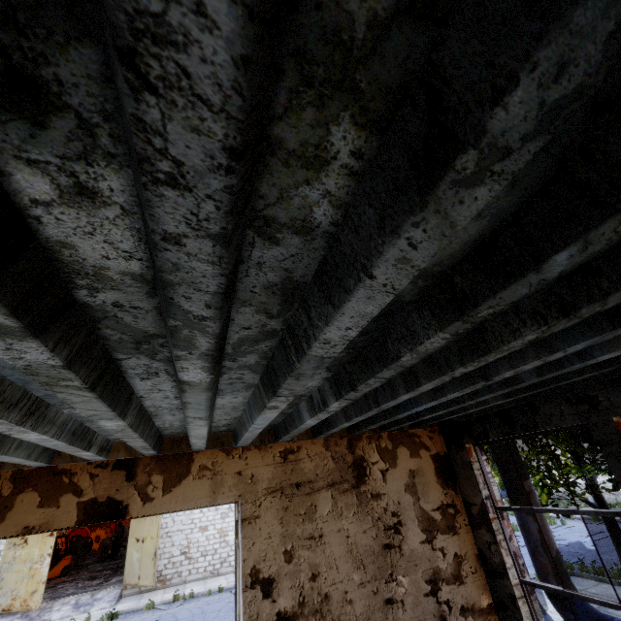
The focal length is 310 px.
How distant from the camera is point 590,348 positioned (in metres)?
2.12

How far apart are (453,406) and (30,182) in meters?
3.59

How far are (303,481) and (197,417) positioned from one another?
2510 mm

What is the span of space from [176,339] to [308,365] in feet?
2.08

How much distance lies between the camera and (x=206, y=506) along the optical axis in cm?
390

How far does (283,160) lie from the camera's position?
704 millimetres

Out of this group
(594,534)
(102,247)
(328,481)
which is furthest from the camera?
(594,534)

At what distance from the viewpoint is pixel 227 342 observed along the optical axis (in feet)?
5.02

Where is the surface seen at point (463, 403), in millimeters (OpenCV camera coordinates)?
(1553, 942, 3156)

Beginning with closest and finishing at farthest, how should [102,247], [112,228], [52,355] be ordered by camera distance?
[112,228], [102,247], [52,355]

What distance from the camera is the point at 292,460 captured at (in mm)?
4172

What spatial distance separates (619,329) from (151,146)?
217 centimetres

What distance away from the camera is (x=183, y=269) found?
74 cm

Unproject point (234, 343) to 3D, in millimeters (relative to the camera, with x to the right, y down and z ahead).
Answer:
(-383, 168, 1561)

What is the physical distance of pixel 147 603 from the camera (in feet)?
44.3

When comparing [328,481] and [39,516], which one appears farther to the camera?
[328,481]

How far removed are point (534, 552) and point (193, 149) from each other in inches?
374

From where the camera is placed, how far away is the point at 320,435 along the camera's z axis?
4.04m

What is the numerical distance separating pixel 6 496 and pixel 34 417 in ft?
7.53

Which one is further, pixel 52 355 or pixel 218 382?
pixel 218 382

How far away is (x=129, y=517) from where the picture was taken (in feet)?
11.2

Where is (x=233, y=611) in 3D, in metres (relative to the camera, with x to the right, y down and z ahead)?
(-2.97, 11.61, 11.96)

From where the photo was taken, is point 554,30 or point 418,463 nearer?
point 554,30
